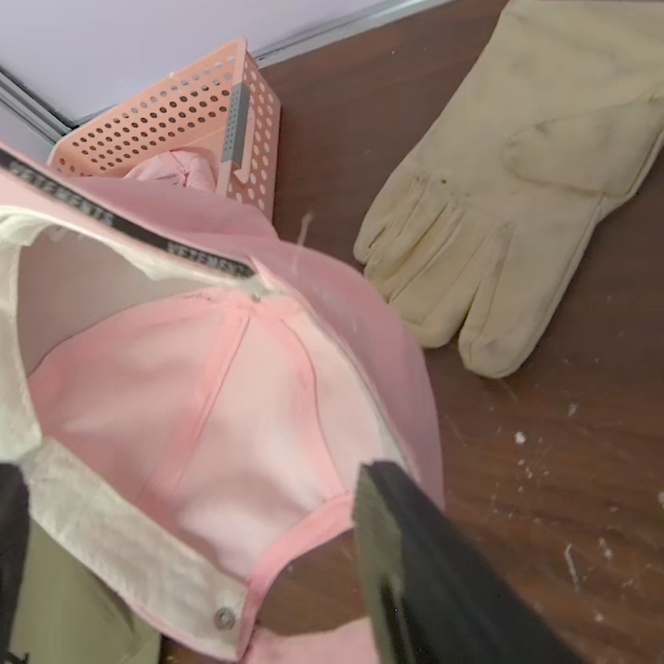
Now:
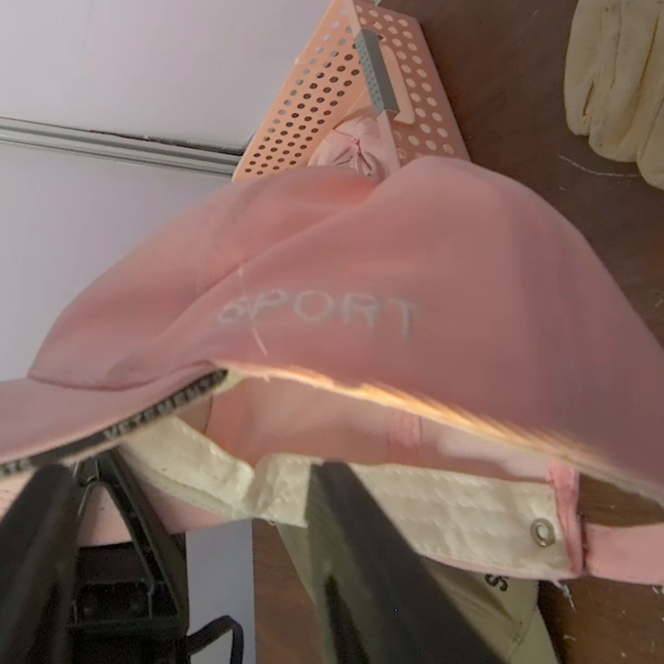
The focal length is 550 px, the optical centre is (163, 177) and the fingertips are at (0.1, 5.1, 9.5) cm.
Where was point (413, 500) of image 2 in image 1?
[139, 546]
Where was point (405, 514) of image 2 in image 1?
[126, 553]
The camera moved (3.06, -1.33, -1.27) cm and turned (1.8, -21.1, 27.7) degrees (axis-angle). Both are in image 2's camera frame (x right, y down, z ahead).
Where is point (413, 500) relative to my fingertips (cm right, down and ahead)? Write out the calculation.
Same point in image 1: (139, 546)
Lens distortion: small, but non-square pixels can throw off triangulation
Estimated depth ≈ 21.9 cm
Right of the camera ≈ 10.0 cm
Down from the camera ≈ 12.0 cm
Offset = (right, down, depth) − fingertips = (10.0, 12.0, 21.9) − (0.1, 5.1, 9.5) = (9.9, 6.9, 12.4) cm
Would the fingertips close on that exact spot? no
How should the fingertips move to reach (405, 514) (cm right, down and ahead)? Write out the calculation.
Same point in image 1: (126, 553)
Lens distortion: small, but non-square pixels can throw off triangulation
Estimated depth ≈ 21.9 cm
Right of the camera ≈ 9.6 cm
Down from the camera ≈ 12.6 cm
Offset = (right, down, depth) − fingertips = (9.6, 12.6, 21.9) − (0.1, 5.1, 9.5) = (9.5, 7.5, 12.4) cm
Would the fingertips close on that exact spot? no
